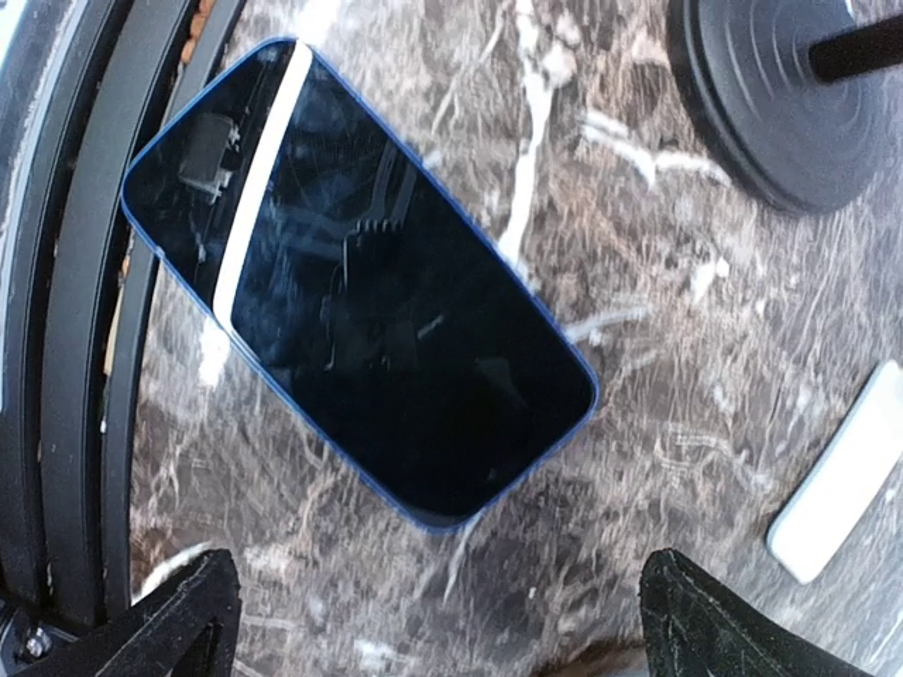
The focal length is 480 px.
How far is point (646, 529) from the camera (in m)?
0.17
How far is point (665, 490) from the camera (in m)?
0.16
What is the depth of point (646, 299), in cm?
14.6
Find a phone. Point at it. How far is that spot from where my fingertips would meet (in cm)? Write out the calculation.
Where the fingertips would meet: at (439, 585), depth ≈ 9.4 cm
Phone: at (353, 282), depth ≈ 12.9 cm
Forward = object depth - fingertip depth = 12.9 - 9.4 = 3.5 cm
Right of the fingertips ≈ -2.3 cm
Down from the fingertips ≈ -6.7 cm
Distance = √(forward² + right² + down²) = √(3.5² + (-2.3)² + (-6.7)²) = 7.9 cm
